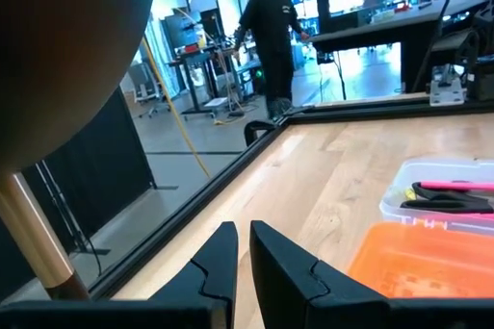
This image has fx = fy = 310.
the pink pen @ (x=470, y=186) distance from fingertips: 13.9 in.
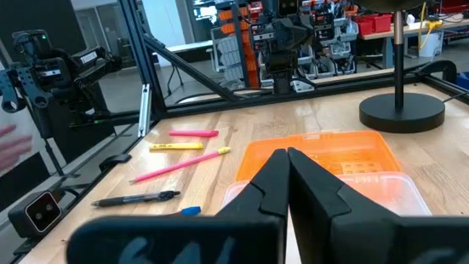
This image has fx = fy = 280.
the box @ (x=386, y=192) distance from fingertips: 10.2 in.
